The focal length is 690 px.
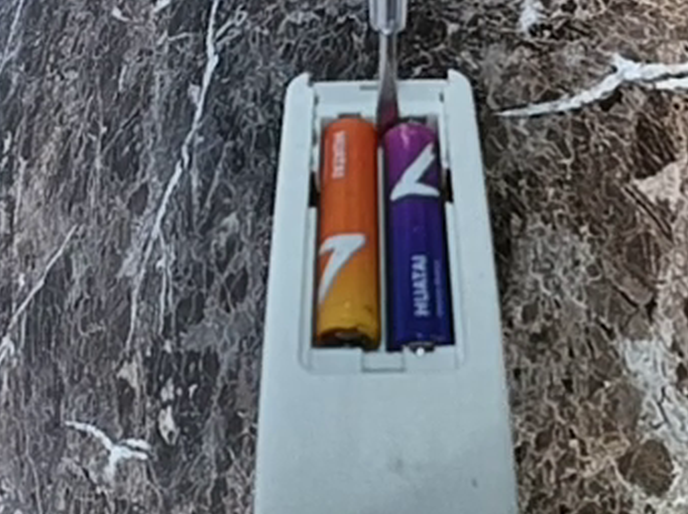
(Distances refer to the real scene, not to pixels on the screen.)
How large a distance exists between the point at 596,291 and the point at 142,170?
231 mm

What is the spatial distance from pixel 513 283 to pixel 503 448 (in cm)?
13.4

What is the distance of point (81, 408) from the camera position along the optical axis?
1.097ft

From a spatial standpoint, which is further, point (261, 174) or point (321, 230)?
point (261, 174)

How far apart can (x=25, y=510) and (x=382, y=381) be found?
34.6 centimetres

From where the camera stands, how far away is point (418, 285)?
0.103 m

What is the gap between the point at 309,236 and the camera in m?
0.110

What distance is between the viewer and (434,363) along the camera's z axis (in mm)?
97

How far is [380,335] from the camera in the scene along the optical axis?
102 millimetres

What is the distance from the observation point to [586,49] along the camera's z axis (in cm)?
21.4

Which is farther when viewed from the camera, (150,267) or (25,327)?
(25,327)

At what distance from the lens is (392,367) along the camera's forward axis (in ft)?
0.322

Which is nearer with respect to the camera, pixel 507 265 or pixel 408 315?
pixel 408 315

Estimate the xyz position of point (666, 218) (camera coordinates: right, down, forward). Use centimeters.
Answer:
(9.6, -1.0, 19.1)

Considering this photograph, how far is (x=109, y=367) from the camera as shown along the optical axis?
325mm

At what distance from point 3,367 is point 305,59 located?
266 mm

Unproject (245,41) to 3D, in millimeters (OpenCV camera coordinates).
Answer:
(-47, -100, 311)

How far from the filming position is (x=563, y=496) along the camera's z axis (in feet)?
0.640

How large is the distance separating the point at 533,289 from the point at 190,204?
0.166 metres

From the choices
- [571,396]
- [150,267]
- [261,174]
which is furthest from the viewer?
[150,267]

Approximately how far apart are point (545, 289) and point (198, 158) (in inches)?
6.90

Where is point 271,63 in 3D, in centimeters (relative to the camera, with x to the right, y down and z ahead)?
(-3.3, -8.6, 29.8)

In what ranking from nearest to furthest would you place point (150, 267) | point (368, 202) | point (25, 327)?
point (368, 202)
point (150, 267)
point (25, 327)
